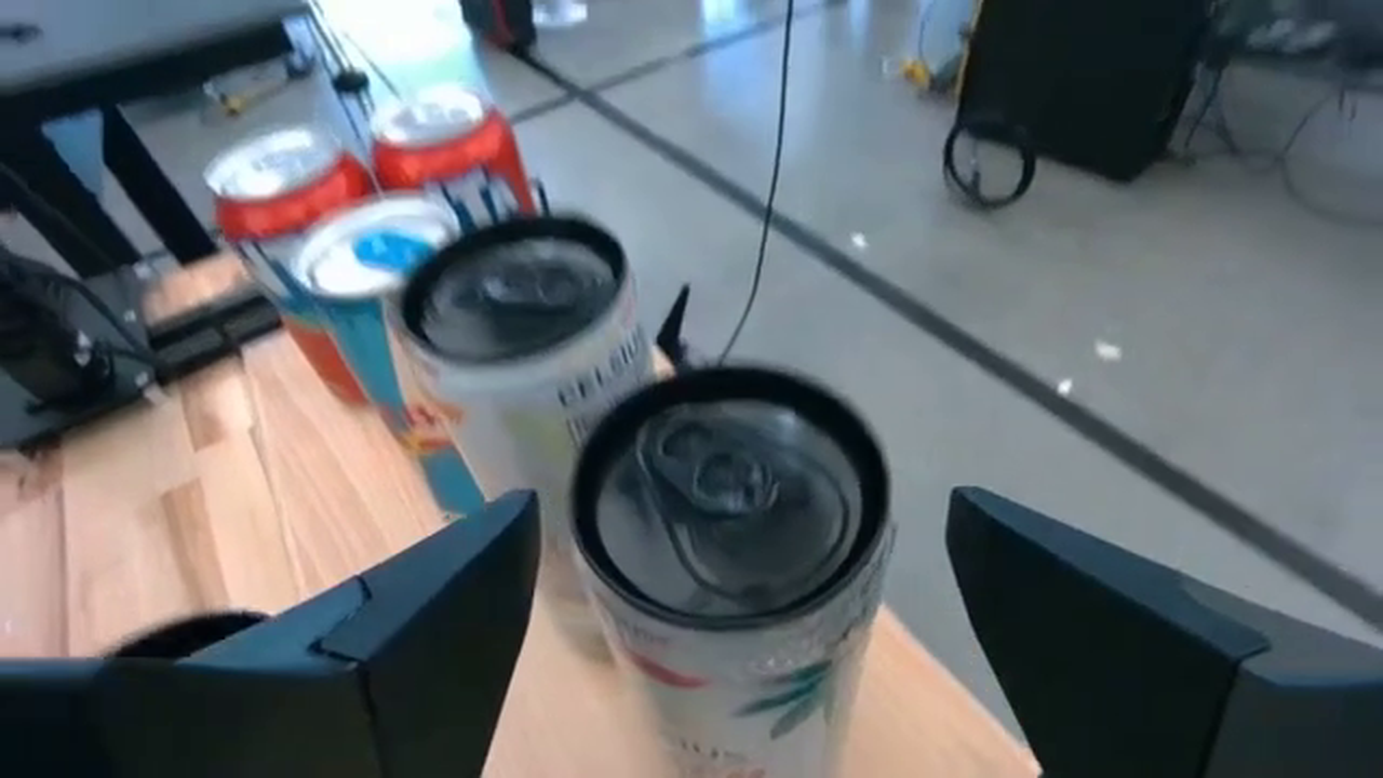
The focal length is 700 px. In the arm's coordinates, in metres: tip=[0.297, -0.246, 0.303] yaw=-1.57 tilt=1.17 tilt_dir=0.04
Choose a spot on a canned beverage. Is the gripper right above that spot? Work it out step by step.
Canned beverage: pixel (731, 528)
Where the gripper would land: (753, 546)
Error right in the picture ≈ -0.003 m
Error up in the picture ≈ 0.003 m
Picture right, in the arm's axes = (cos(yaw), sin(yaw)) = (cos(-1.57), sin(-1.57)) = (0.001, -1.000)
Picture up, in the arm's axes = (-sin(yaw), cos(yaw)) = (1.000, 0.001)
Move = error right × picture right + error up × picture up = -0.003 × (0.001, -1.000) + 0.003 × (1.000, 0.001) = (0.003, 0.003) m
Target = tip + move = (0.297, -0.246) + (0.003, 0.003) = (0.300, -0.243) m
Distance to move = √(0.003² + 0.003²) = 0.004 m
Lined up (within 0.02 m)? 0.004 < 0.02, so yes
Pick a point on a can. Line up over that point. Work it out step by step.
Can: pixel (530, 344)
Where the gripper would land: (753, 546)
Error right in the picture ≈ -0.045 m
Error up in the picture ≈ 0.052 m
Picture right, in the arm's axes = (cos(yaw), sin(yaw)) = (cos(-1.57), sin(-1.57)) = (0.001, -1.000)
Picture up, in the arm's axes = (-sin(yaw), cos(yaw)) = (1.000, 0.001)
Move = error right × picture right + error up × picture up = -0.045 × (0.001, -1.000) + 0.052 × (1.000, 0.001) = (0.052, 0.045) m
Target = tip + move = (0.297, -0.246) + (0.052, 0.045) = (0.349, -0.201) m
Distance to move = √(0.052² + 0.045²) = 0.069 m
Already lined up (within 0.02 m)? 0.069 ≥ 0.02, so no
